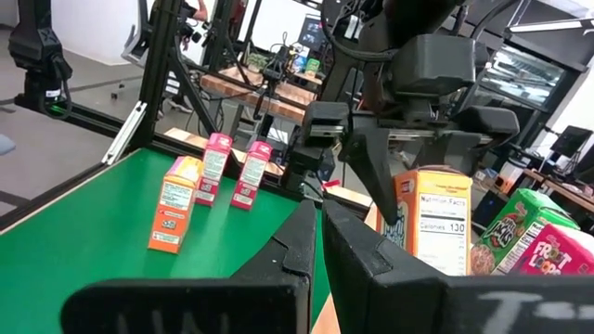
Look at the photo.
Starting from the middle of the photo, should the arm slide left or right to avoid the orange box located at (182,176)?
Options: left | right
right
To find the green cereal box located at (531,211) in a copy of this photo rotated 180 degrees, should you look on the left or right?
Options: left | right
left
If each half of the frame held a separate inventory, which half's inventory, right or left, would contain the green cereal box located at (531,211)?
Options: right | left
right
